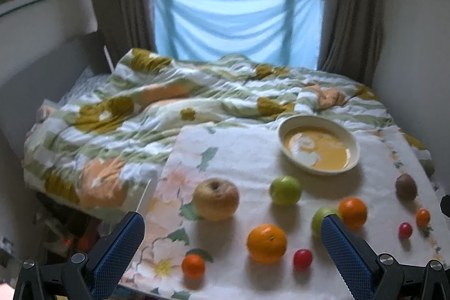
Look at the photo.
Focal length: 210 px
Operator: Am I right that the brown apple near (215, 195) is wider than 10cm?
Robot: No
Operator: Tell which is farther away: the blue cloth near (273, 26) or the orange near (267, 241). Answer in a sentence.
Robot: Seen from the camera, of the blue cloth near (273, 26) and the orange near (267, 241) the further one is the blue cloth.
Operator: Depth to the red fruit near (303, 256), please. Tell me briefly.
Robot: The red fruit near (303, 256) is at a depth of 26cm.
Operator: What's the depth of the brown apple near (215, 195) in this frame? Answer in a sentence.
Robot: Seen from the camera, the brown apple near (215, 195) lies at a depth of 30cm.
